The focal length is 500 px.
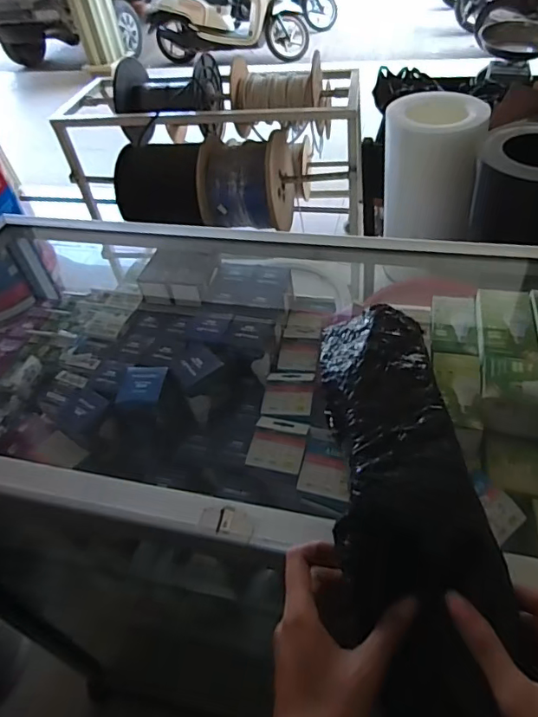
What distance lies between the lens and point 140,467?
0.640 metres

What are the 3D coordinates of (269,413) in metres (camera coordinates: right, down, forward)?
(0.002, 0.058, 0.611)

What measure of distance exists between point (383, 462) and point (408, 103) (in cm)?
91.7

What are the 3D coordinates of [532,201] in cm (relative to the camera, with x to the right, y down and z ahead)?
(48.7, -29.2, 85.2)

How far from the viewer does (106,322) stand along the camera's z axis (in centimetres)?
68.1

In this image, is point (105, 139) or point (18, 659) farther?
point (105, 139)

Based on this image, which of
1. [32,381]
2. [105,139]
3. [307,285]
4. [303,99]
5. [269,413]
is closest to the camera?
[269,413]

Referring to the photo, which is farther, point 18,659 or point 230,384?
point 18,659

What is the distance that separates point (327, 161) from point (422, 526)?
211.0cm

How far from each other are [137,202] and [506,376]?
4.555ft

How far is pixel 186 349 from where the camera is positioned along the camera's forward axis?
2.119 ft

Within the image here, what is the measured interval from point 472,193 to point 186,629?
1.242 metres

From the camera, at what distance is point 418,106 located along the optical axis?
980 mm

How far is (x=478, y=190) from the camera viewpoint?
0.917 meters

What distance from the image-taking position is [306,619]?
0.332m

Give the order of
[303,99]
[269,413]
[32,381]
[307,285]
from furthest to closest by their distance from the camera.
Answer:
[303,99] → [307,285] → [32,381] → [269,413]

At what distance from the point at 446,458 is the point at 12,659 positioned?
1.449m

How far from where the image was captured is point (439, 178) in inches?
39.28

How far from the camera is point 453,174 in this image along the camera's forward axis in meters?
0.958

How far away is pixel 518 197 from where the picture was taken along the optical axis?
862 millimetres

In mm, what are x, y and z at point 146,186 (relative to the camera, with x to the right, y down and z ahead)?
(-403, -581, 1601)

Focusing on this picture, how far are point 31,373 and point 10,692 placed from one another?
1118 millimetres

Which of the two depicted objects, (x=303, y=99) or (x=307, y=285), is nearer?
(x=307, y=285)
